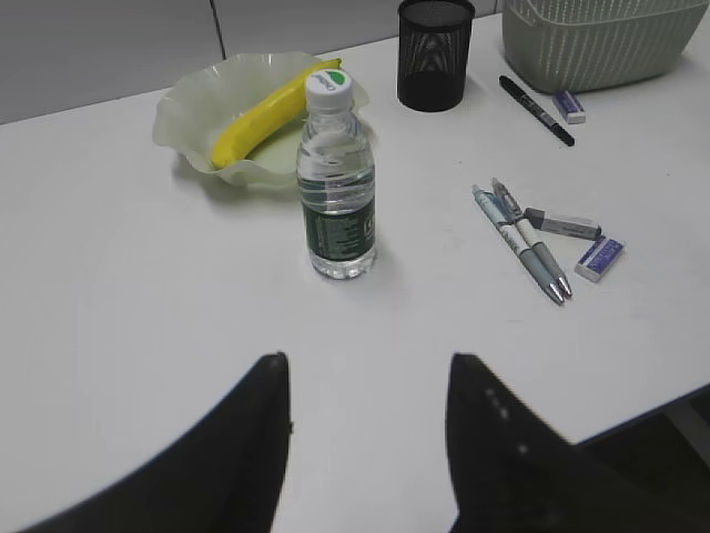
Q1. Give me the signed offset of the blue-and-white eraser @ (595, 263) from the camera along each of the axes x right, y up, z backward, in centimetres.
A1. (19.6, -1.5, -44.9)

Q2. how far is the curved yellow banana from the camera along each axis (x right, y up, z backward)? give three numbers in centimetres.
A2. (-7.3, 14.4, -56.0)

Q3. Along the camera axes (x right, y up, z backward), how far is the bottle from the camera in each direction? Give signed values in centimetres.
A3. (-1.4, 5.6, -37.3)

